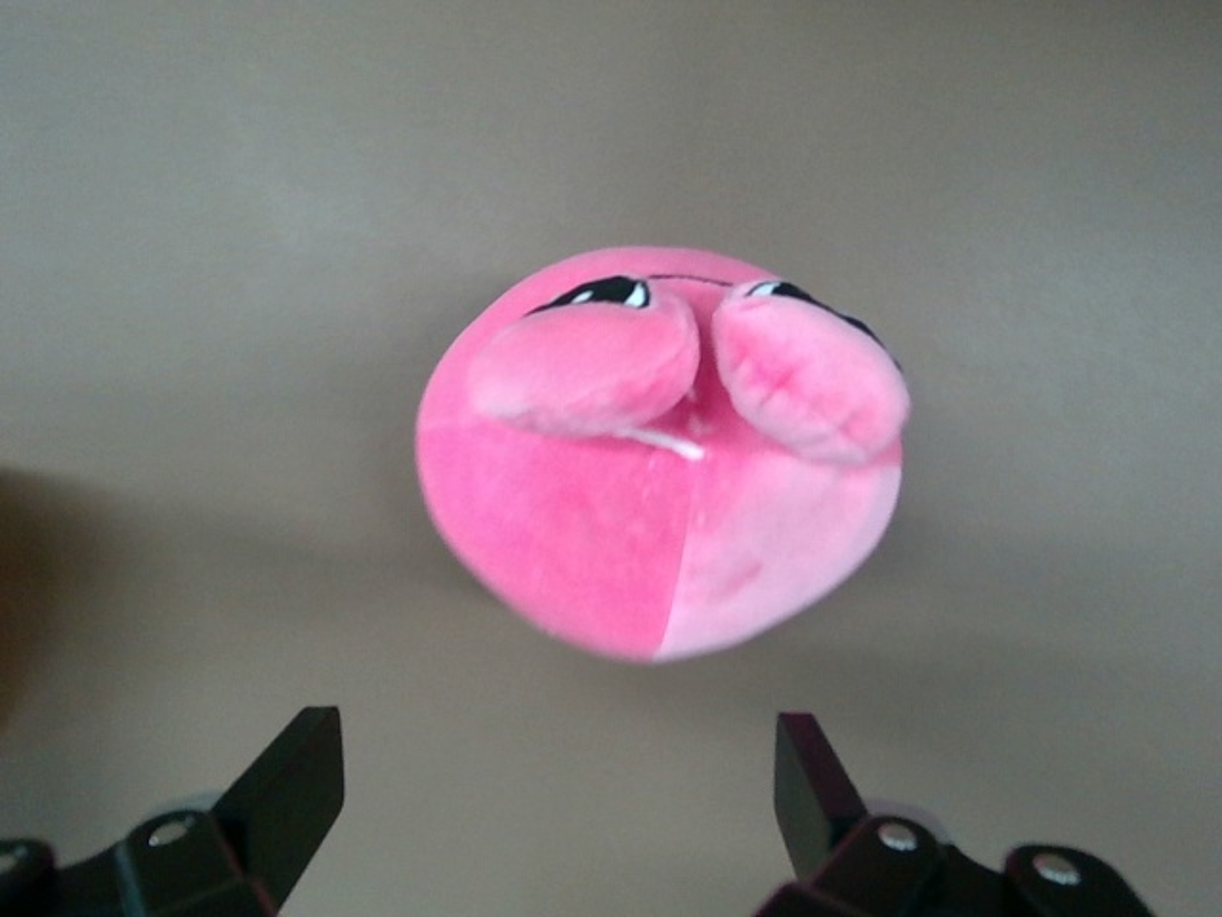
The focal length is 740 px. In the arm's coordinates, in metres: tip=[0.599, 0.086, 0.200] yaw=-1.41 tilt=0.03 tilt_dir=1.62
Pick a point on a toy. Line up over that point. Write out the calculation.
Toy: pixel (659, 459)
Where the gripper would land: (588, 609)
Offset right in the picture ≈ 0.023 m
Offset up in the picture ≈ 0.053 m
Picture right, in the arm's axes = (cos(yaw), sin(yaw)) = (cos(-1.41), sin(-1.41)) = (0.160, -0.987)
Picture up, in the arm's axes = (-sin(yaw), cos(yaw)) = (0.987, 0.160)
Move = offset right × picture right + offset up × picture up = 0.023 × (0.160, -0.987) + 0.053 × (0.987, 0.160) = (0.056, -0.014) m
Target = tip + move = (0.599, 0.086) + (0.056, -0.014) = (0.655, 0.072) m
Length of the move = √(0.056² + (-0.014)²) = 0.058 m
Lined up before the move (within 0.02 m)? 0.058 ≥ 0.02, so no
